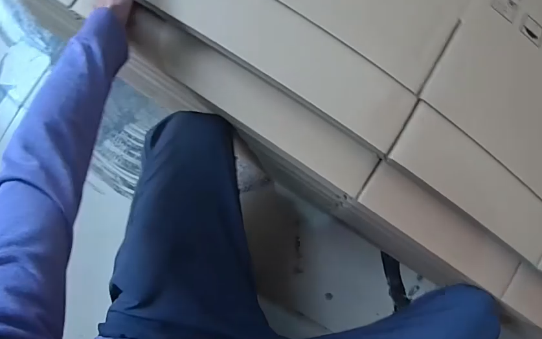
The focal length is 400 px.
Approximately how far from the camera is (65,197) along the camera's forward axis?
0.29 meters

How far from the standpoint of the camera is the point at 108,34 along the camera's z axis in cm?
42.6

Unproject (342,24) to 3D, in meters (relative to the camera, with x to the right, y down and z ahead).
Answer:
(0.097, -0.194, 0.504)

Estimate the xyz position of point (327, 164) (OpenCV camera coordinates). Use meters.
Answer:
(0.077, -0.007, 0.543)

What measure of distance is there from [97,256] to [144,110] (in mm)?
318

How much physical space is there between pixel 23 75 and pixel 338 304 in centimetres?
87.7

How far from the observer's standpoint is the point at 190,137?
0.56m

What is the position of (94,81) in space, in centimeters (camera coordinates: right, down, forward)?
(-18.5, -9.1, 38.1)

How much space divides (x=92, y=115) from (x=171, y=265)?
8.41 inches

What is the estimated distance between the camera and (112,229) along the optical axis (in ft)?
2.43

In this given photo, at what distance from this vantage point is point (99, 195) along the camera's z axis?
0.76 meters

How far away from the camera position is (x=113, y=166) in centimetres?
77.1

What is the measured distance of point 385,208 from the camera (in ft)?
1.75

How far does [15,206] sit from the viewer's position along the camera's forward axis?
0.25 meters

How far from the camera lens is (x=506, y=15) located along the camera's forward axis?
0.51 m
